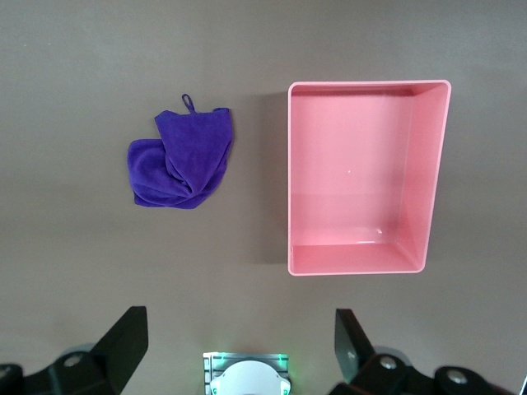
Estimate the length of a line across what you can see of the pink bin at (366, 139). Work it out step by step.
Real size ≈ 24.9 cm
Opposite edges: (289, 178), (436, 178)
Apparent size = 436 − 289 = 147 px
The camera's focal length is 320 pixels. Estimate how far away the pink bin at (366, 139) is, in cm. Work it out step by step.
Distance = focal length × real size ÷ apparent size = 320 × 24.9 ÷ 147 = 54.2 cm
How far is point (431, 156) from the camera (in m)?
0.510
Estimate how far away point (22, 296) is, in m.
0.686
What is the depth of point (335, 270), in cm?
56.2
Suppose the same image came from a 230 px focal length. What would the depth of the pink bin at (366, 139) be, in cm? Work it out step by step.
Distance = focal length × real size ÷ apparent size = 230 × 24.9 ÷ 147 = 39.0 cm
